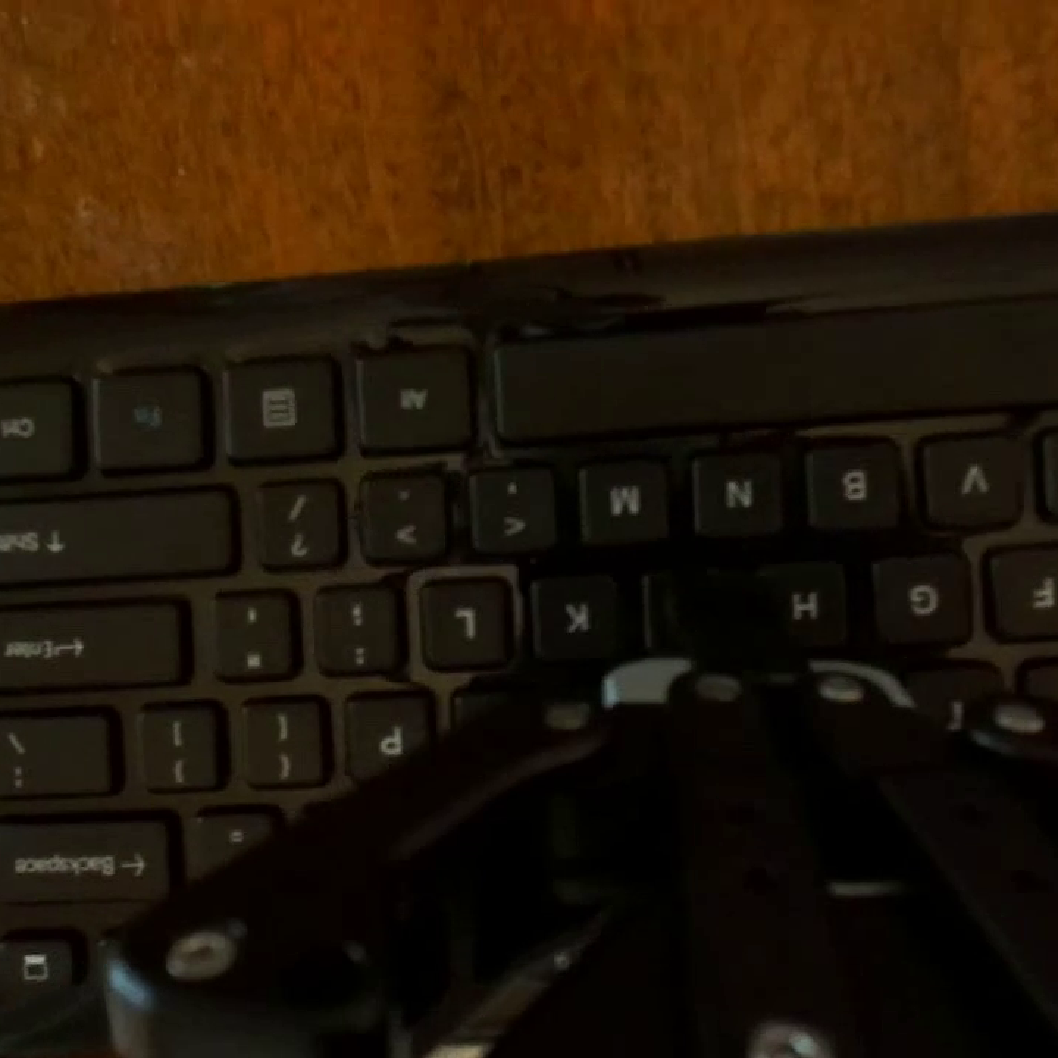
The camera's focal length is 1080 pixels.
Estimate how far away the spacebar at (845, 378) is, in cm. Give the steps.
True span ≈ 1.7 cm
Opposite edges: (841, 314), (848, 418)
Span in the image = √((848 - 841)² + (418 - 314)²) = 104 px
Depth = focal length · true span / span in the image = 1080 · 1.7 / 104 = 17.7 cm
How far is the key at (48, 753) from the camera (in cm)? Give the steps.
True span ≈ 1.4 cm
Opposite edges: (47, 715), (50, 795)
Span in the image = √((50 - 47)² + (795 - 715)²) = 80 px
Depth = focal length · true span / span in the image = 1080 · 1.4 / 80 = 18.9 cm
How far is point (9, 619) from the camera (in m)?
0.19
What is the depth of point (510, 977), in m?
0.11
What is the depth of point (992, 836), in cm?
9.4
